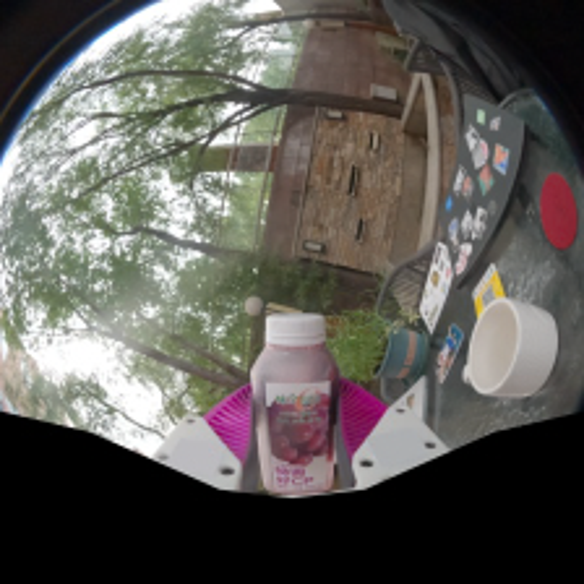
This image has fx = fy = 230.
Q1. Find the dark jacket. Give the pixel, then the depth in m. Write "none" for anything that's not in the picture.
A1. none

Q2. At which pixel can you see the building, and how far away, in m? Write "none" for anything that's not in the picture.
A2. <340, 170>, 3.00 meters

